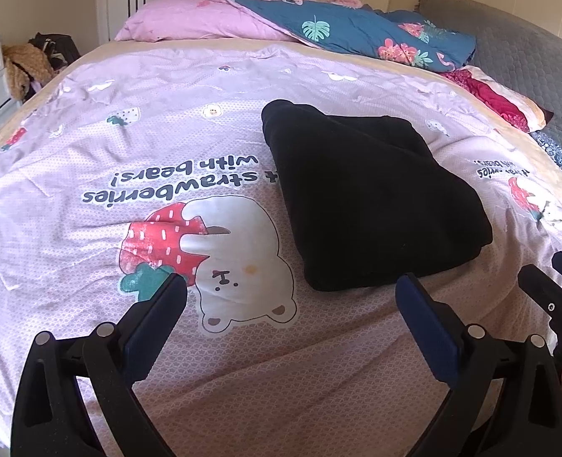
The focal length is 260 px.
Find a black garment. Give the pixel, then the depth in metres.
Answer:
(370,195), 0.204 metres

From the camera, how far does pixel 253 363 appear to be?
153mm

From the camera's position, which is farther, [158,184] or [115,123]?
[115,123]

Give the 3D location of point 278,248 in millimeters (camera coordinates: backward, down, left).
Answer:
(-227, 17, 3)

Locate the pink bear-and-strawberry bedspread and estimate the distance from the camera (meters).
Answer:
(123, 141), 0.291 meters

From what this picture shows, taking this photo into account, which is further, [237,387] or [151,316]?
[237,387]

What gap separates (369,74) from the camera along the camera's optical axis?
23.09 inches

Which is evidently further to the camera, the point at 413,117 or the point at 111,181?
the point at 413,117

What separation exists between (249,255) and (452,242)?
183 mm

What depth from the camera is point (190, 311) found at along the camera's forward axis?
174 mm

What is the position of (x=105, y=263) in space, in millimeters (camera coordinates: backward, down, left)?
(-189, 35, 156)

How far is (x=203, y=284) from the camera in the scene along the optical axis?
0.193 m

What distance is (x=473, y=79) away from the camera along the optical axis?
83.5 cm

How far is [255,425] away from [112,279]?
0.513 ft

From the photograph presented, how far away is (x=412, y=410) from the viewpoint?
12.9cm

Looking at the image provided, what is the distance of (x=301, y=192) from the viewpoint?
8.21 inches

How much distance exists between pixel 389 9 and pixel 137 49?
2.727m

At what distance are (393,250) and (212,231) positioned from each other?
0.158m

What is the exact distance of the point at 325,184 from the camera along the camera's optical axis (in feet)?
0.688
